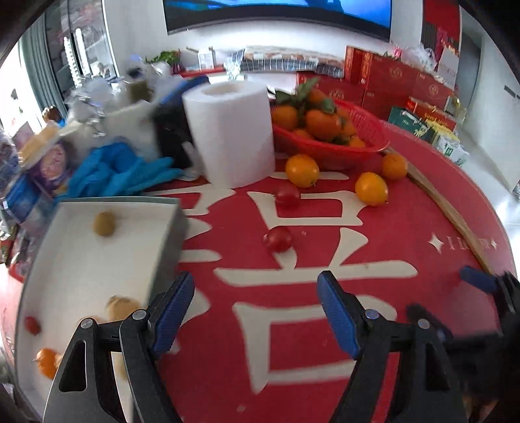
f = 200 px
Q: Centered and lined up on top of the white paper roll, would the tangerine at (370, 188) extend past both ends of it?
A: No.
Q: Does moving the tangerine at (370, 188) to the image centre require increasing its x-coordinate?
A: No.
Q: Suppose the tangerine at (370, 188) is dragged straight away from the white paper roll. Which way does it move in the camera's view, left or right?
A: Right.
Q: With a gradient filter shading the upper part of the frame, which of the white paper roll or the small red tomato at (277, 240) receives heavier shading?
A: The white paper roll.
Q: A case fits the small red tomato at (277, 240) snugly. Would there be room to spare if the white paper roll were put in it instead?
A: No.
